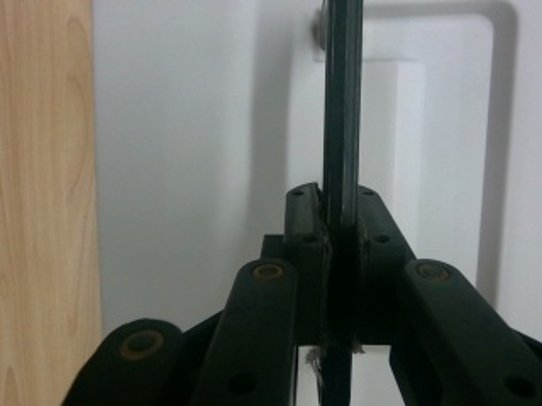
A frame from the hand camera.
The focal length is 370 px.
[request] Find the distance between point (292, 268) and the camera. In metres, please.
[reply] 0.075 m
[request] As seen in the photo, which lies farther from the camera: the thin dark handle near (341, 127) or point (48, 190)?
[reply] point (48, 190)
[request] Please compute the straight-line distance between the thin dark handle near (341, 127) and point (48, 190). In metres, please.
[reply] 0.296 m
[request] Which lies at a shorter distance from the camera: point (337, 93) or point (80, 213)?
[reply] point (337, 93)
